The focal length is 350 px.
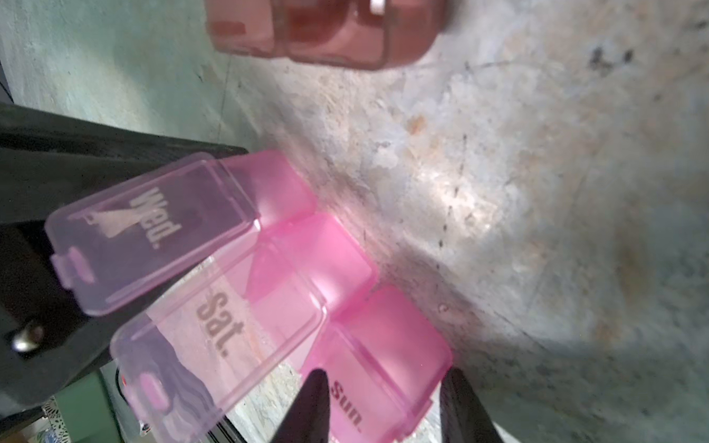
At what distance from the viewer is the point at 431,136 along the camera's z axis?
7.9 cm

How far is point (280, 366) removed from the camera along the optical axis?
0.570 ft

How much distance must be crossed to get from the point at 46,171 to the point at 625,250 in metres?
0.131

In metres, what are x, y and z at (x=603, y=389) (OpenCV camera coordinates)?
(0.052, 0.032, 0.074)

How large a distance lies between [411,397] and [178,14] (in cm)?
14.5

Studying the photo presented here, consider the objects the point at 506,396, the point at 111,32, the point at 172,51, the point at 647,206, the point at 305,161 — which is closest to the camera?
the point at 647,206

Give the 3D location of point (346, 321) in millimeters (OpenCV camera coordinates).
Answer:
(-1, 23, 95)

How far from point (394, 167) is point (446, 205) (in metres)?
0.016

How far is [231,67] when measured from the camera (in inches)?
4.78

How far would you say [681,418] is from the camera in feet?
0.216

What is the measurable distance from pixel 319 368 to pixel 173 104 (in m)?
0.126

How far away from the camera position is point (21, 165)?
0.091 metres

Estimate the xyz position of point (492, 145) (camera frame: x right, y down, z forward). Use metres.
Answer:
(0.029, -0.015, 0.071)

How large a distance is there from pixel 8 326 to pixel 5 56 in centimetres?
42.5

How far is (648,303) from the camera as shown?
0.063 m

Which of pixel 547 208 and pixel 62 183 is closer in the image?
pixel 547 208

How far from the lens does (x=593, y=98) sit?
0.056 meters

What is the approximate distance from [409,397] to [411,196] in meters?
0.045

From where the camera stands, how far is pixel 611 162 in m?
0.058

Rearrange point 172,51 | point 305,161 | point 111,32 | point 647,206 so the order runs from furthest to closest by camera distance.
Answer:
point 111,32, point 172,51, point 305,161, point 647,206

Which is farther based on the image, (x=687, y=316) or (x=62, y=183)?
(x=62, y=183)

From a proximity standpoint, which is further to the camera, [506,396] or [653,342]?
[506,396]

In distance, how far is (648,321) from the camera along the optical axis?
0.209 feet
